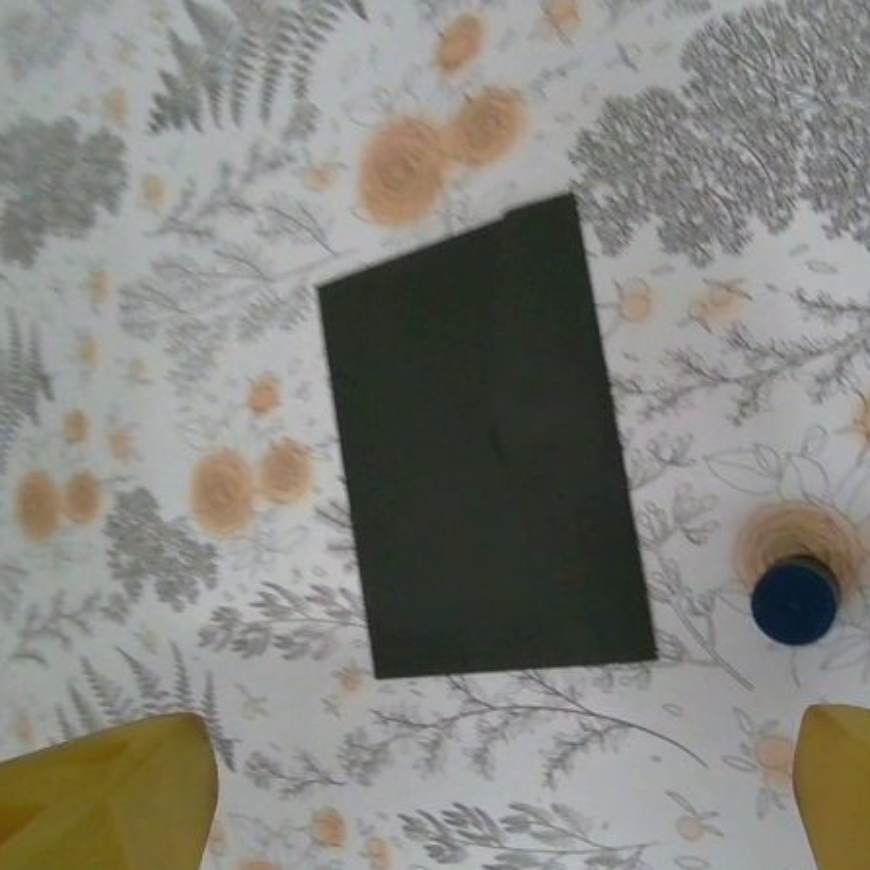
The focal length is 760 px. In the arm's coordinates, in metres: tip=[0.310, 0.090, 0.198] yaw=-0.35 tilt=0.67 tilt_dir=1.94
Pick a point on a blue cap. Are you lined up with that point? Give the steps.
Blue cap: pixel (795, 600)
Where the gripper would land, going straight down: (751, 584)
Offset right in the picture ≈ 0.016 m
Offset up in the picture ≈ -0.001 m
Picture right, in the arm's axes = (cos(yaw), sin(yaw)) = (cos(-0.35), sin(-0.35)) = (0.939, -0.343)
Picture up, in the arm's axes = (-sin(yaw), cos(yaw)) = (0.343, 0.939)
Move = offset right * picture right + offset up * picture up = 0.016 * (0.939, -0.343) + (-0.001) * (0.343, 0.939) = (0.015, -0.006) m
Goal = tip + move = (0.310, 0.090) + (0.015, -0.006) = (0.325, 0.084) m
Distance to move = sqrt(0.015^2 + (-0.006)^2) = 0.016 m
Lined up (within 0.02 m)? 0.016 < 0.02, so yes
